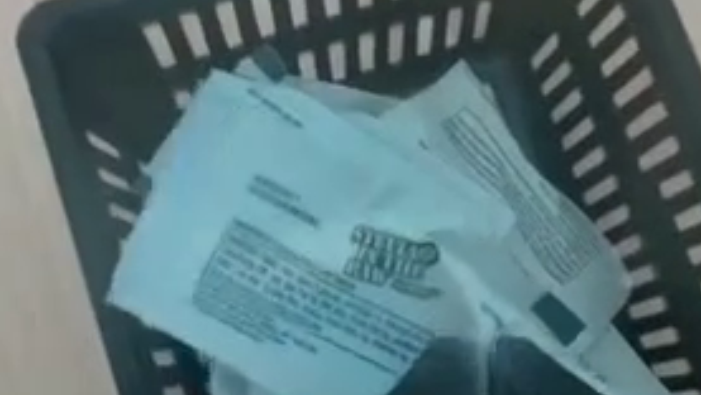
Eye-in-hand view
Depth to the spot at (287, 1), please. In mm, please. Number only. 163
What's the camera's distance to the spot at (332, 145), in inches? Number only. 6
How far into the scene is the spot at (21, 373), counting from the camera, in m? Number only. 0.18
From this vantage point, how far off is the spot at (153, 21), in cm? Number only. 16
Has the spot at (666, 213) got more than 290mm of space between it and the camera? No
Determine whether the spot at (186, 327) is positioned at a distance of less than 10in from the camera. Yes
